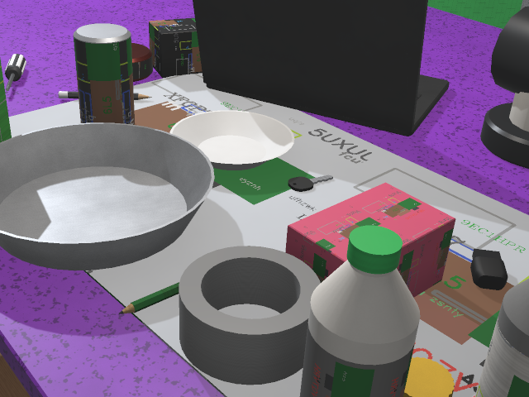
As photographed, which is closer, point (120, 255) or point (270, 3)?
point (120, 255)

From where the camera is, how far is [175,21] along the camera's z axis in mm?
1054

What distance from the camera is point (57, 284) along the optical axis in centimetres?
59.9

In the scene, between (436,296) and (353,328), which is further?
(436,296)

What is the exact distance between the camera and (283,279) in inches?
22.07

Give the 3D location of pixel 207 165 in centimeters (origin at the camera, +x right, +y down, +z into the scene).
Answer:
(-5.7, -3.4, 70.4)

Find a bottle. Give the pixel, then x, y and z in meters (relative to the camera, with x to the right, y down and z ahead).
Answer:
[361,322], at (0.054, 0.070, 0.390)

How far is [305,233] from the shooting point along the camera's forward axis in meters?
0.562

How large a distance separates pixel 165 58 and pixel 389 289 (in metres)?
0.710

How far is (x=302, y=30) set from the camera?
86.3cm

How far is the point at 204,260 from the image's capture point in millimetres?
555

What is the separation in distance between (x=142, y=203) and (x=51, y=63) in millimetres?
456

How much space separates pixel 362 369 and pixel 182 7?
109.8cm

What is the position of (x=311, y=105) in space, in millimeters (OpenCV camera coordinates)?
(63, -125, 934)

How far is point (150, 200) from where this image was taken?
716mm

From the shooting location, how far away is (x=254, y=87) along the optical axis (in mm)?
959

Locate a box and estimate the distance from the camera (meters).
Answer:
(174, 47), 1.016 meters

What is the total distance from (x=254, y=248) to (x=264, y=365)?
0.356 feet

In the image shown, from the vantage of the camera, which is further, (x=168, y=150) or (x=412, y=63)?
(x=412, y=63)
